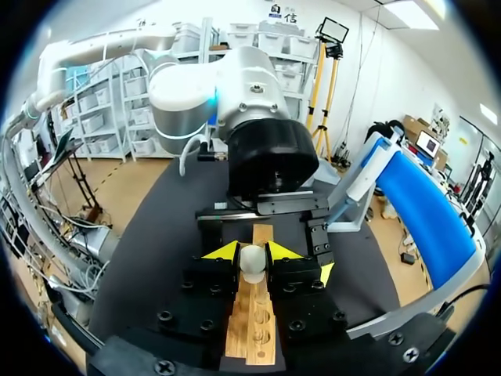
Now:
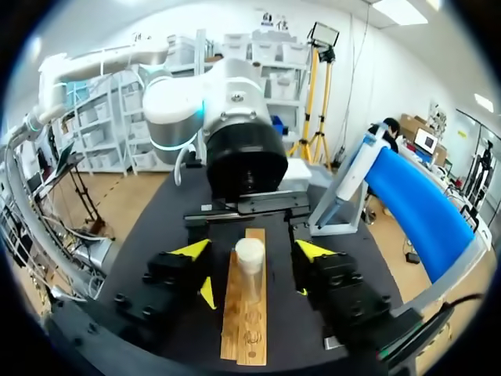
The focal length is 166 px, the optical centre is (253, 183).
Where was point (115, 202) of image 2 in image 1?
[113, 188]
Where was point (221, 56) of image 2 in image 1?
[227, 45]
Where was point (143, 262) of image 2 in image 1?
[144, 255]
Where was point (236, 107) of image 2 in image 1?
[255, 99]
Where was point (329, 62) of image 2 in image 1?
[336, 58]
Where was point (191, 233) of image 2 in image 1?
[204, 233]
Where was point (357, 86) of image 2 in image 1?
[362, 83]
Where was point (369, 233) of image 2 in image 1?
[371, 233]
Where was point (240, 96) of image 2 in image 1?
[260, 87]
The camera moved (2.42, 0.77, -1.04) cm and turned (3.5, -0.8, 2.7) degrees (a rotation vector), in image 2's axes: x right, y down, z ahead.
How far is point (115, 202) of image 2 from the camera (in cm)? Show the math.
Same point in image 1: (113, 188)
Lens distortion: too large to triangulate
Depth ≈ 152.9 cm
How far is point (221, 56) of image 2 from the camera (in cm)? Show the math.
Same point in image 1: (227, 45)
Lens distortion: too large to triangulate
Depth ≈ 138.4 cm
